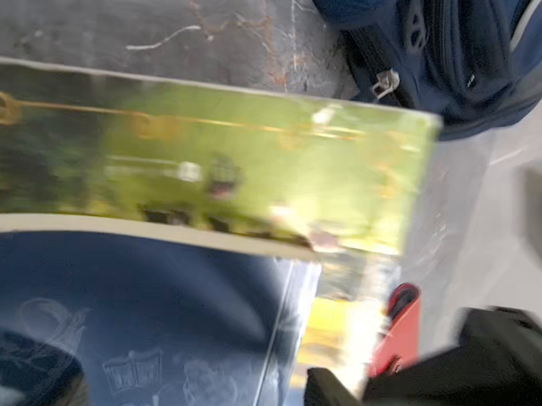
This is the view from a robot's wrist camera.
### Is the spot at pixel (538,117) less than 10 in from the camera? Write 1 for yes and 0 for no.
0

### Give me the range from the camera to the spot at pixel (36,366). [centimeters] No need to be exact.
7 cm

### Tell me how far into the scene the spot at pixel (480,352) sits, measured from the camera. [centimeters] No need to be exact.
14 cm

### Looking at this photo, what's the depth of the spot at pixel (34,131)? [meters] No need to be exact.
0.07 m

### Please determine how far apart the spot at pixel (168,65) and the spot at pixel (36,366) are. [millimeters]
89 mm

